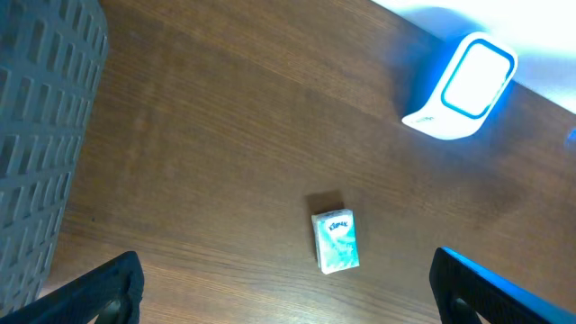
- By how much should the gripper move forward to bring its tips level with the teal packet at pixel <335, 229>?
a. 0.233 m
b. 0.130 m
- a
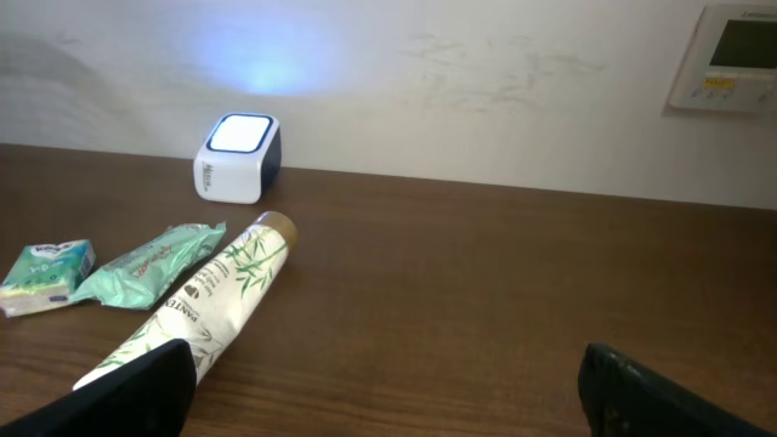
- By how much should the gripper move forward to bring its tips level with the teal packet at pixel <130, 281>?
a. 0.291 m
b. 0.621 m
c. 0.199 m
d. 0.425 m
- c
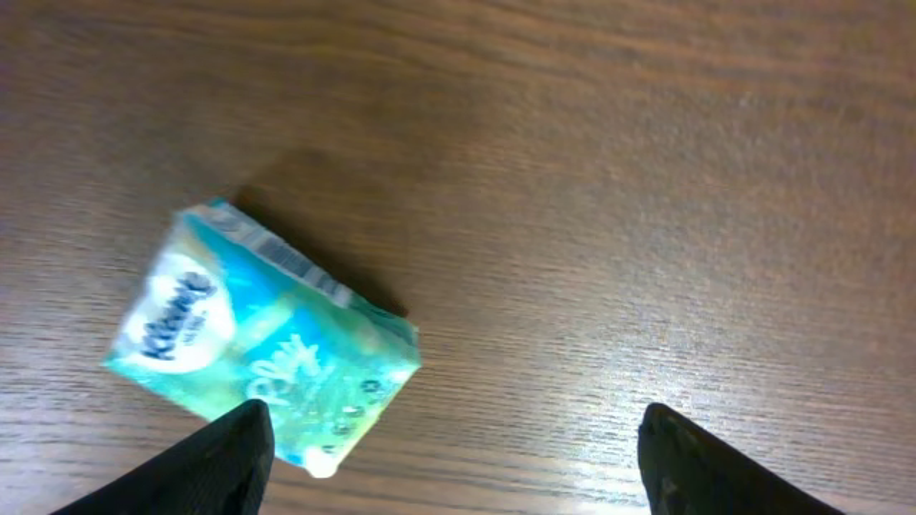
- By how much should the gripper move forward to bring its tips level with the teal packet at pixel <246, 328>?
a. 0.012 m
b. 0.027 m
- b
